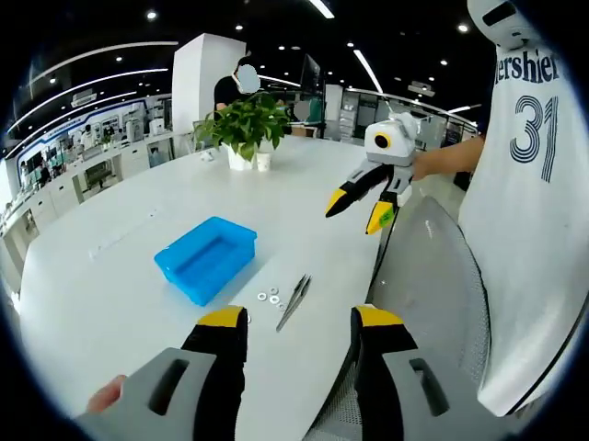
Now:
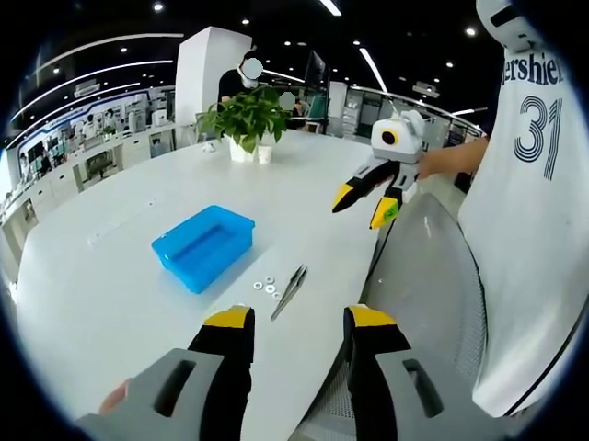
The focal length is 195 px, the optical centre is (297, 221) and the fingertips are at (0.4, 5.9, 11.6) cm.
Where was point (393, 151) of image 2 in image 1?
[386, 154]
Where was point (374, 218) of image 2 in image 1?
[369, 223]
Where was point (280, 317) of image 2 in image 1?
[285, 327]
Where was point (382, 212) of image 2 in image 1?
[378, 217]
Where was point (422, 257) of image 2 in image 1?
[425, 261]
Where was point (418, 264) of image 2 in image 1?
[420, 267]
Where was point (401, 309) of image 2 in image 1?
[406, 313]
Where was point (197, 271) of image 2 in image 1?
[201, 283]
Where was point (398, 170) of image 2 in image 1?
[392, 173]
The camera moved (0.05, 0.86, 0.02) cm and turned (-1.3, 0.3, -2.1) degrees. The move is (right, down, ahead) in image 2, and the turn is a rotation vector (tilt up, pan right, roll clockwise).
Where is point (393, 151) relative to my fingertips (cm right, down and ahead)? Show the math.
Same point in image 1: (386, 154)
Lens distortion: too large to triangulate
Depth by eye ≈ 25.7 cm
Right of the camera ≈ 14.7 cm
Down from the camera ≈ -10.8 cm
From the fingertips = (right, down, depth) - fingertips = (14.7, -10.8, 25.7) - (0.4, 5.9, 11.6) = (14.3, -16.7, 14.1) cm
Between the fingers? no
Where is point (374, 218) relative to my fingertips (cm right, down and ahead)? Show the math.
Same point in image 1: (369, 223)
Lens distortion: small
With the camera's turn undone = (369, 223) rotated by (1.3, -0.3, 2.1) degrees = (368, 221)
Disparity in x = 368 - 374 = -6 px, too small to triangulate
Depth by eye ≈ 23.7 cm
Right of the camera ≈ 9.9 cm
Down from the camera ≈ -0.5 cm
From the fingertips = (right, down, depth) - fingertips = (9.9, -0.5, 23.7) - (0.4, 5.9, 11.6) = (9.5, -6.4, 12.1) cm
Between the fingers? no
